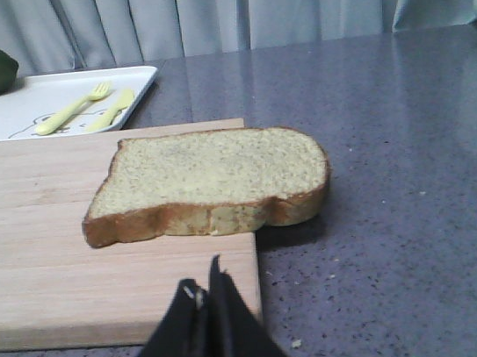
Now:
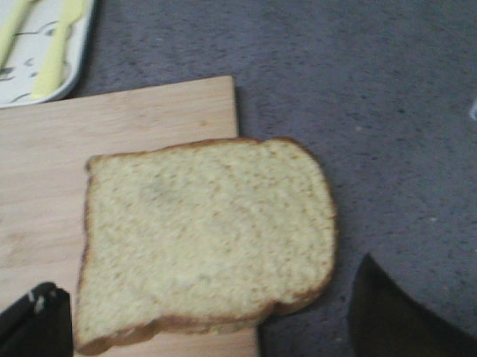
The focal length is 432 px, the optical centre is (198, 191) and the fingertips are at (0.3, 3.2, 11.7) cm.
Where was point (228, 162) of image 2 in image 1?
[236, 137]
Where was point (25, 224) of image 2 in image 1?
[58, 184]
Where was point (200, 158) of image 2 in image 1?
[213, 136]
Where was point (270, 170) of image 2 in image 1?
[270, 140]
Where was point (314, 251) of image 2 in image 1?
[308, 175]
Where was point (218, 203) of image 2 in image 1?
[225, 154]
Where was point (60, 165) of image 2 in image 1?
[95, 158]
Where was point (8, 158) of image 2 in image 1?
[53, 156]
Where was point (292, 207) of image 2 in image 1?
[289, 156]
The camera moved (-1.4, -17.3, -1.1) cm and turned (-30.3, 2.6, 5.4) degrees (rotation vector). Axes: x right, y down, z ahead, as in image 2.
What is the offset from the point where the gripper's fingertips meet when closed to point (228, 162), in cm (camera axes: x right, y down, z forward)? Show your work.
Match in image 1: (236, 137)
Lens distortion: small
Corrected for the turn = (236, 137) rotated by (30.3, -2.6, -5.4) degrees = (204, -142)
Parallax in y = -142 - 162 = -304 px
Pixels from centre = -142 - 191 = -333 px
Depth = (focal length × move down - pixels from centre × move ahead) / parallax = (432 × (-17.3) - (-333) × (-1.1)) / (-304) = (-7473.6 - 366.3) / (-304) = -7839.9 / (-304) = 25.8 cm
Right of the camera = (x - centre x) × depth / focal length = (228 - 198) × 25.8 / 432 = 1.8 cm
Down from the camera = (y - centre y) × depth / focal length = (162 - 191) × 25.8 / 432 = -1.7 cm
From the fingertips = (right, down, depth) - fingertips = (1.8, -1.7, 25.8) - (0.3, 3.2, 11.7) = (1.5, -4.9, 14.1) cm
Would closing now pinch that exact spot? no
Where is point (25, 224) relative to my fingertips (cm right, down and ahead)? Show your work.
Match in image 1: (58, 184)
Lens distortion: small
Corrected for the turn = (58, 184) rotated by (30.3, -2.6, -5.4) degrees = (-1, -55)
Parallax in y = -55 - 224 = -279 px
Pixels from centre = -55 - 191 = -246 px
Depth = (focal length × move down - pixels from centre × move ahead) / parallax = (432 × (-17.3) - (-246) × (-1.1)) / (-279) = (-7473.6 - 270.6) / (-279) = -7744.2 / (-279) = 27.8 cm
Right of the camera = (x - centre x) × depth / focal length = (25 - 198) × 27.8 / 432 = -11.1 cm
Down from the camera = (y - centre y) × depth / focal length = (224 - 191) × 27.8 / 432 = 2.1 cm
From the fingertips = (right, down, depth) - fingertips = (-11.1, 2.1, 27.8) - (0.3, 3.2, 11.7) = (-11.4, -1.1, 16.1) cm
Would closing now pinch that exact spot? no
